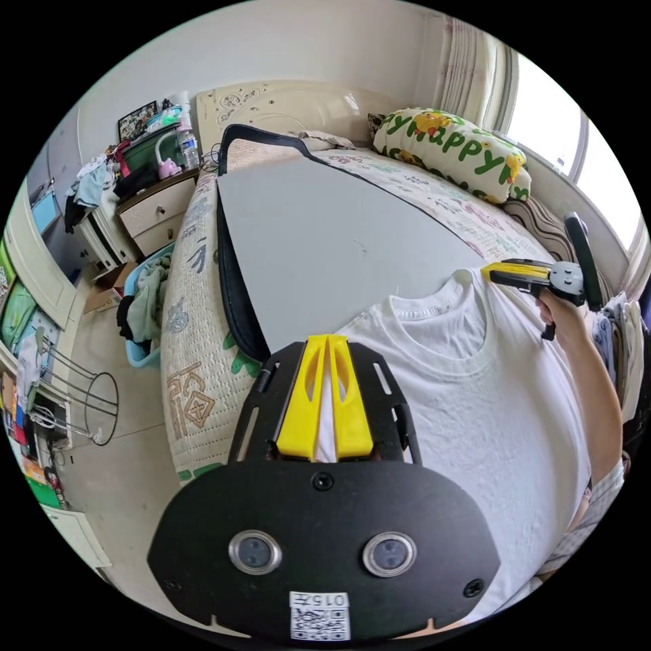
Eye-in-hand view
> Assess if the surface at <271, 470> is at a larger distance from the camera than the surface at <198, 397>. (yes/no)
No.
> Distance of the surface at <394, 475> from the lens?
The range from the camera to the surface at <394, 475> is 1.8 in.
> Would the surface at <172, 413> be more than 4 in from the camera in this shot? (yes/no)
Yes.
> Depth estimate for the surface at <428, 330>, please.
From where the picture was taken, the surface at <428, 330> is about 8.3 in away.
